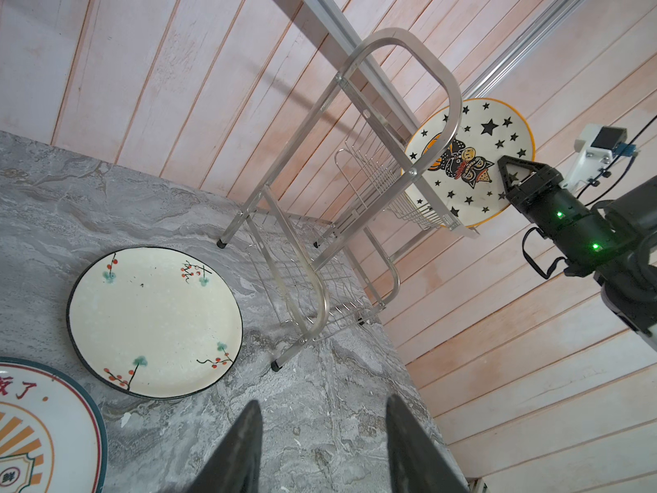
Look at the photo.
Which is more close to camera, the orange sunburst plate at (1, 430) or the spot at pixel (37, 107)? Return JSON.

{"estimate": "orange sunburst plate at (1, 430)"}

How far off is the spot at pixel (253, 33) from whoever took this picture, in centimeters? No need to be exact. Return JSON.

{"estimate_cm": 43}

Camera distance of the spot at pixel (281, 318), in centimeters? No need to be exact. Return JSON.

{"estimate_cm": 50}

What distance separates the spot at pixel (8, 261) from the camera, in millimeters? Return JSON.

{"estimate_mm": 278}

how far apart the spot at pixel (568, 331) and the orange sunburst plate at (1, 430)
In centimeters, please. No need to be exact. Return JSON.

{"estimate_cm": 88}

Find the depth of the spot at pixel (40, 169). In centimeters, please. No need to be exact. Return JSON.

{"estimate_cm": 36}

